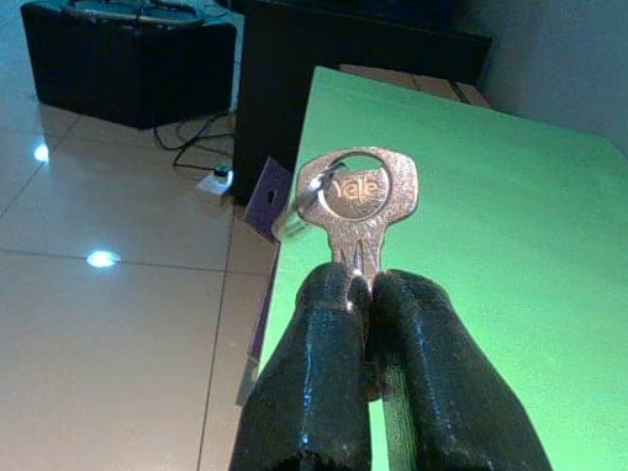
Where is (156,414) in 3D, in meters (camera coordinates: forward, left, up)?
(0.815, 0.259, -0.295)

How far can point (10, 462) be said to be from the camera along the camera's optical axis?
2.388 ft

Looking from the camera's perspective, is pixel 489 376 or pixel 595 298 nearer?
pixel 489 376

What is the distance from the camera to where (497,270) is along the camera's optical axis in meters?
0.42

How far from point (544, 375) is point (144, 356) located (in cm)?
72.5

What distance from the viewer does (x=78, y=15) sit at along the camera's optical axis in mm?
1296

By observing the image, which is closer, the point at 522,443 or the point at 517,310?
the point at 522,443

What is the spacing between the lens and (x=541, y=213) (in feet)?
1.71

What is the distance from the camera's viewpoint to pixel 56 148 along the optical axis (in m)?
1.30

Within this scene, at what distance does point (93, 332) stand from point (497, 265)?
29.45 inches

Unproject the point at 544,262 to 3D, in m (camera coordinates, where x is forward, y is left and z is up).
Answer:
(0.450, -0.212, -0.024)

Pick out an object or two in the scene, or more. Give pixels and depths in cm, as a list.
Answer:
- key [359,212]: 12.0 cm

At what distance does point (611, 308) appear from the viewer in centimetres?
41.9

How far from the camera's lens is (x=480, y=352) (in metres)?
0.07

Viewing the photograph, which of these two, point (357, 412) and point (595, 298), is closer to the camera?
point (357, 412)

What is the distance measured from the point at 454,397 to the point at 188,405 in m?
0.85

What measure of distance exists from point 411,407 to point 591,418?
0.32m

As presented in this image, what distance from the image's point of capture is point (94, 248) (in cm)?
105.6
